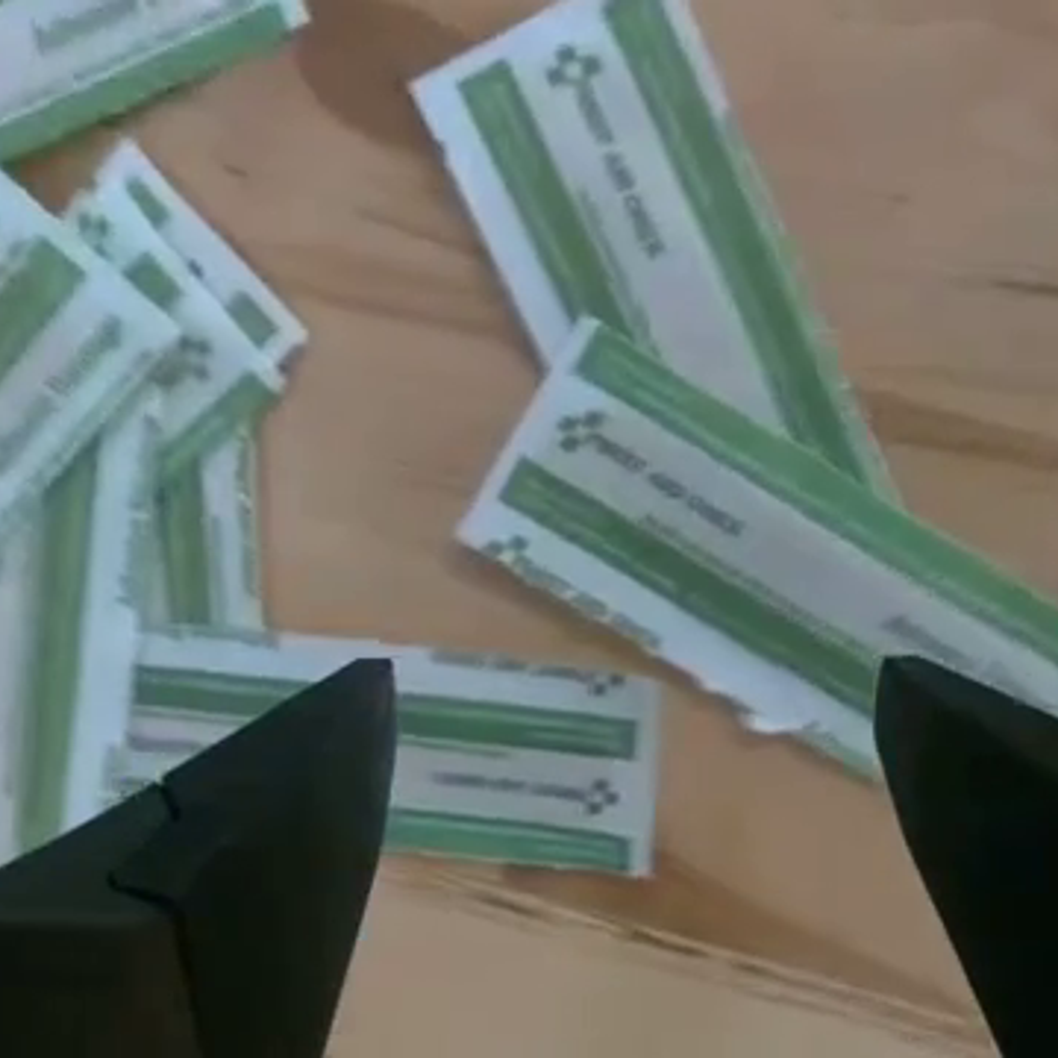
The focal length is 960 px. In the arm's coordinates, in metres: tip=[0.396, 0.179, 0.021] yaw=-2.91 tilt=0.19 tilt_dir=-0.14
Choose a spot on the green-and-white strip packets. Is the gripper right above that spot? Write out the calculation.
Green-and-white strip packets: at (797, 545)
Spot straight below the gripper: (670, 610)
Error right in the image ≈ 0.017 m
Error up in the image ≈ 0.010 m
Image right, in the arm's axes = (cos(yaw), sin(yaw)) = (cos(-2.91), sin(-2.91)) = (-0.973, -0.230)
Image up, in the arm's axes = (-sin(yaw), cos(yaw)) = (0.230, -0.973)
Move = error right · image right + error up · image up = 0.017 · (-0.973, -0.230) + 0.010 · (0.230, -0.973) = (-0.014, -0.014) m
New position = tip + move = (0.396, 0.179) + (-0.014, -0.014) = (0.382, 0.165) m
Distance to move = √((-0.014)² + (-0.014)²) = 0.01980 m
Lined up (within 0.02 m)? 0.01980 < 0.02, so yes
